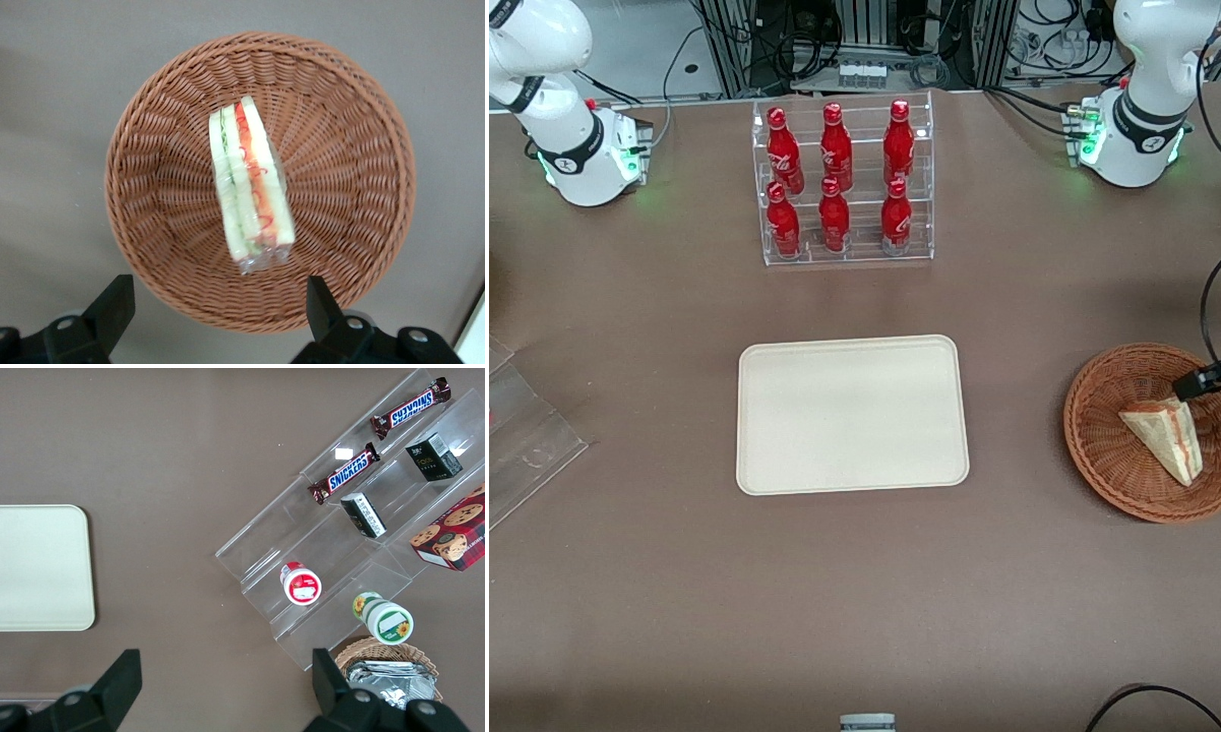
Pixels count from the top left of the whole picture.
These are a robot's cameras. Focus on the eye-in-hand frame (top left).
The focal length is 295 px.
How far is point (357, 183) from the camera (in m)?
0.313
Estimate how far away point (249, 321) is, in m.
0.311
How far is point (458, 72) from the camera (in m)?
0.302
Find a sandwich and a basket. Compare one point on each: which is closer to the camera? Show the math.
Sandwich: pixel (250, 190), depth ≈ 22.3 cm
Basket: pixel (341, 151), depth ≈ 30.5 cm
Comparison: 22.3 < 30.5
Answer: sandwich
